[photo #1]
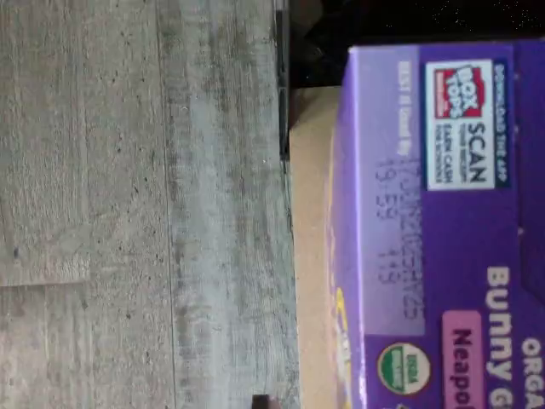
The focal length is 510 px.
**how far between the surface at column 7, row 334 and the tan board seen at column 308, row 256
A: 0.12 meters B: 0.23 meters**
B

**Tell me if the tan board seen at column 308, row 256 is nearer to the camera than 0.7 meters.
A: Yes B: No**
A

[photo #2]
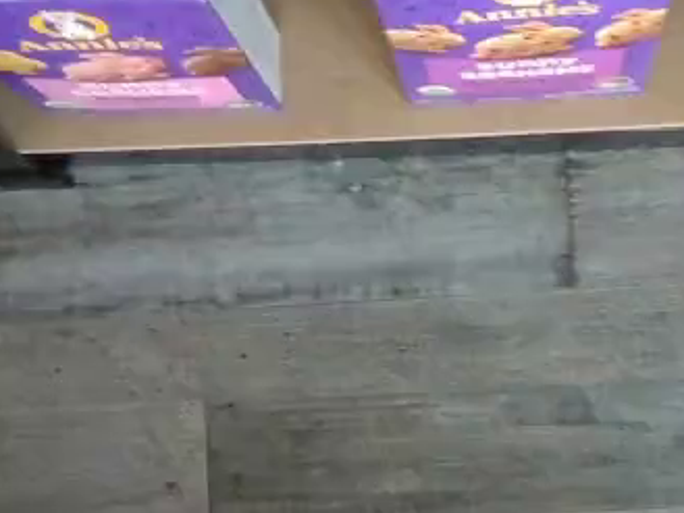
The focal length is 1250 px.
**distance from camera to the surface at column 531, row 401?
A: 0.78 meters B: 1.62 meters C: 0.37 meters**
A

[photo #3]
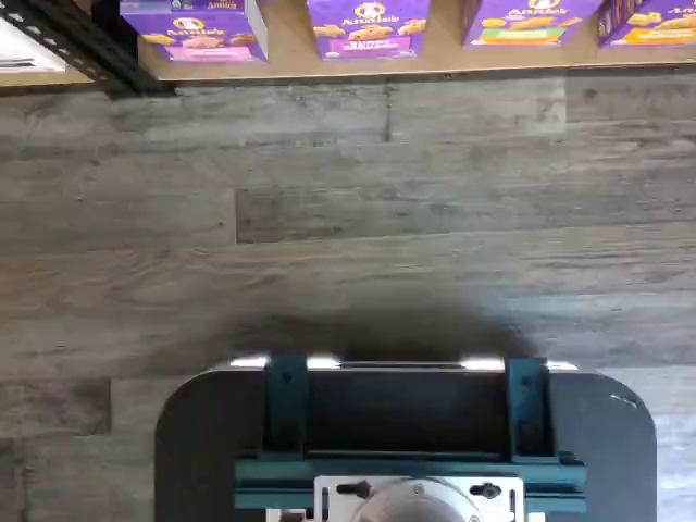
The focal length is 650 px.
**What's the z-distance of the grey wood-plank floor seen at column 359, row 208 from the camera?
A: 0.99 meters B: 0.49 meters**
A

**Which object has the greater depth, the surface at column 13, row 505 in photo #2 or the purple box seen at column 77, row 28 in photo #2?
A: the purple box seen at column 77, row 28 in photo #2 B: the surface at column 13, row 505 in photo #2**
B

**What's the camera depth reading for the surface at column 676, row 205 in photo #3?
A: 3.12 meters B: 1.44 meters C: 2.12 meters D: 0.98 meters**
D

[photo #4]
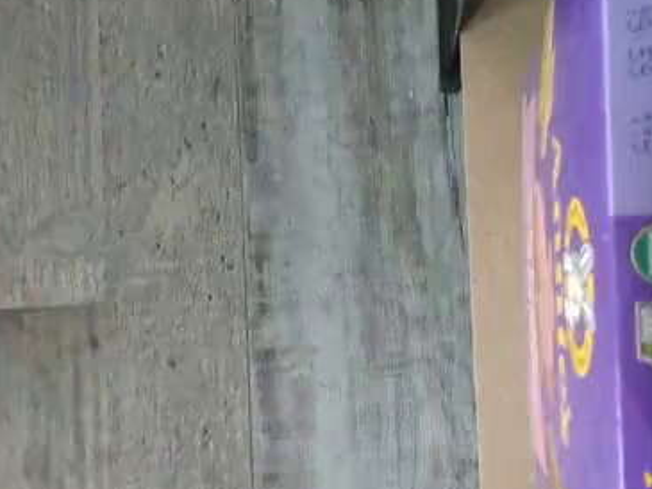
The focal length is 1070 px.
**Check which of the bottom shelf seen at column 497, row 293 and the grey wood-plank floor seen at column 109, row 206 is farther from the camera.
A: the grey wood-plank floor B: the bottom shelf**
A

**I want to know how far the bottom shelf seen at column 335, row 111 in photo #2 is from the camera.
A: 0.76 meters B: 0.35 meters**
A

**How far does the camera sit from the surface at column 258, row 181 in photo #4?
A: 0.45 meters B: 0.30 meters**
A

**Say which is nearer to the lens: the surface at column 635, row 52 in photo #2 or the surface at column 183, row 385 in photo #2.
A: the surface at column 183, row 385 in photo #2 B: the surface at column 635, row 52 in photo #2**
B

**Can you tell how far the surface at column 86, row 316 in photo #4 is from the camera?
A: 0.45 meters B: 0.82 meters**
A

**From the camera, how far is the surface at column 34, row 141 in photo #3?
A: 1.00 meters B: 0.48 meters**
A

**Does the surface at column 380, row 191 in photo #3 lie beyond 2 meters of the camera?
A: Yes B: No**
B

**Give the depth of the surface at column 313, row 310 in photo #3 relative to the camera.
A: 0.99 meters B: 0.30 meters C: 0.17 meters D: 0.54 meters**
A

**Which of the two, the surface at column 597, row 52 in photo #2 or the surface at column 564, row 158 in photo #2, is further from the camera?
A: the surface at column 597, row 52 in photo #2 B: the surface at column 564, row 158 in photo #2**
B

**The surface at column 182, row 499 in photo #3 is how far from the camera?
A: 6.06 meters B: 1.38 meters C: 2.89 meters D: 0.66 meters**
D

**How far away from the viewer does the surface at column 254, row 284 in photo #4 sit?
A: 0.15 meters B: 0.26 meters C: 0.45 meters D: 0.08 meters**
C

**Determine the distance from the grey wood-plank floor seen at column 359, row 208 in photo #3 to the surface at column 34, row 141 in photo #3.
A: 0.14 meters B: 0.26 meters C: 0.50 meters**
C

